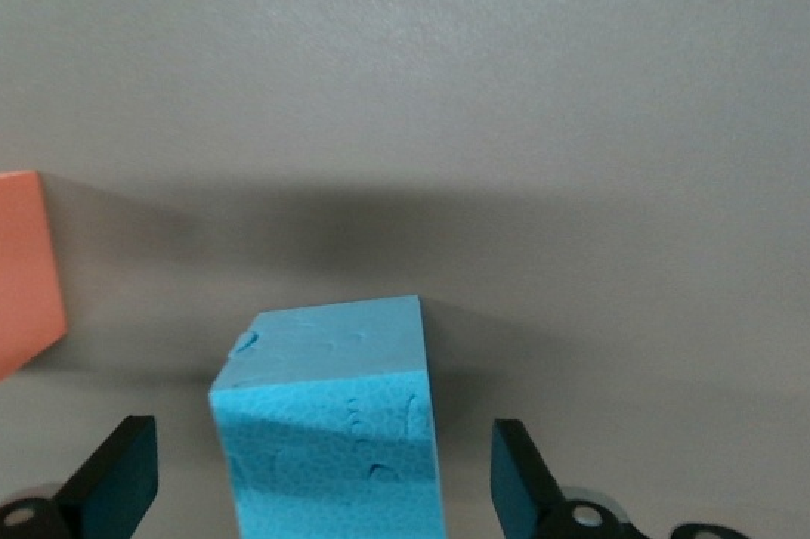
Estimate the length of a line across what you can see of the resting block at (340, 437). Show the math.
Real size ≈ 5.4 cm
Opposite edges: (224, 450), (432, 427)
Size in the image = √((432 - 224)² + (450 - 427)²) = 209 px
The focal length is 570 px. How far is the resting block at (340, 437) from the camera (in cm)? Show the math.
Depth = focal length × real size / size in the image = 570 × 5.4 / 209 = 14.7 cm
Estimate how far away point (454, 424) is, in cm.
21.5
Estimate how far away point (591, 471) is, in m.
0.218
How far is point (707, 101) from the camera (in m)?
0.190
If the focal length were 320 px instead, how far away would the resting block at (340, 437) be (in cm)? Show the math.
Depth = focal length × real size / size in the image = 320 × 5.4 / 209 = 8.3 cm
